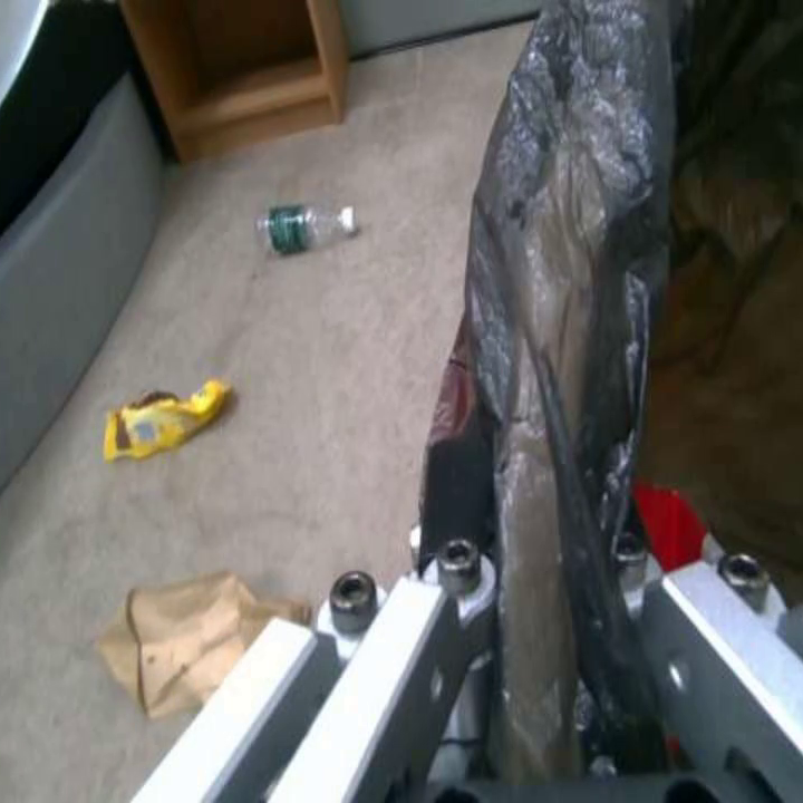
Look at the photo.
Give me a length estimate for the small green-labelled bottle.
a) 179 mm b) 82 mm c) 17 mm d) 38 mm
a
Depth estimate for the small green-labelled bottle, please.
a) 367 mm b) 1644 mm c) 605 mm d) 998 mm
d
